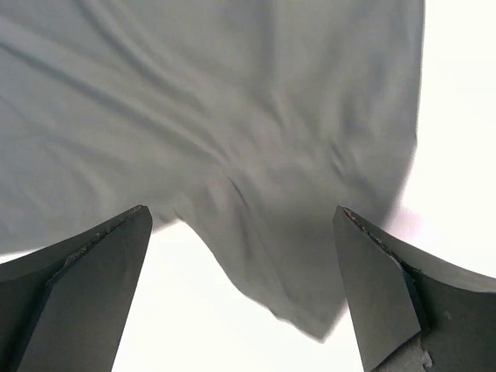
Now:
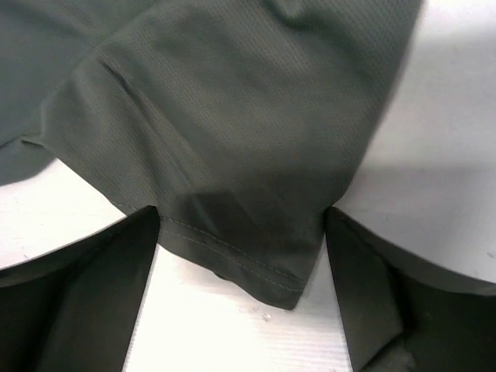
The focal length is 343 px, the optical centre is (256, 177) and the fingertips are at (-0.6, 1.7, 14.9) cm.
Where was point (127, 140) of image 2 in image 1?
[236, 228]
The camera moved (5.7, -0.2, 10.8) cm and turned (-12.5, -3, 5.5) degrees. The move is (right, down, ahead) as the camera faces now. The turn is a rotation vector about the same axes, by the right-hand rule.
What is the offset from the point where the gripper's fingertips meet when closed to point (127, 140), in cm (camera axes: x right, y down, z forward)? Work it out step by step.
In image 1: (236, 228)
Lens distortion: small
Without the rotation = (236, 228) rotated by (12.5, 3, -5.5) degrees = (255, 154)
Shift in x = 255 - 127 = 128 px
Pixels from centre = 255 - 256 = -1 px
Depth = (focal length * move right - pixels from centre * move ahead) / shift = (343 * 5.7 - (-1) * 10.8) / 128 = (1955.1 - (-10.8)) / 128 = 1965.9 / 128 = 15.4 cm
Right of the camera = (x - centre x) * depth / focal length = (127 - 256) * 15.4 / 343 = -5.8 cm
Down from the camera = (y - centre y) * depth / focal length = (140 - 177) * 15.4 / 343 = -1.7 cm
Offset = (right, down, depth) - fingertips = (-5.8, -1.7, 15.4) - (-0.6, 1.7, 14.9) = (-5.2, -3.4, 0.5) cm
Would closing now pinch that exact spot? no
